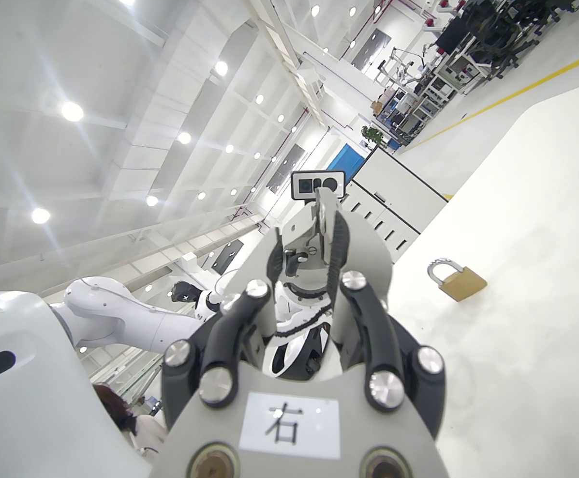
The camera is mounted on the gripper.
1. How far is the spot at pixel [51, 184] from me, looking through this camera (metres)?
2.561
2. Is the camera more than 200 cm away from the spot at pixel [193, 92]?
yes
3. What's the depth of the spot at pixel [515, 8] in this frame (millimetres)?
2502
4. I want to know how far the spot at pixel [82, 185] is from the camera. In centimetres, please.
286.7
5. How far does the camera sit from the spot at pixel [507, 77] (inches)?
104.9
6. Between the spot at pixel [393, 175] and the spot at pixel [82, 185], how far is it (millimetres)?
3684
